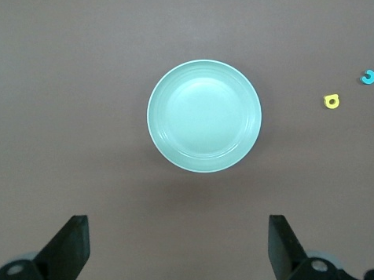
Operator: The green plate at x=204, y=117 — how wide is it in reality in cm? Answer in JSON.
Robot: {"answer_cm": 19.7}
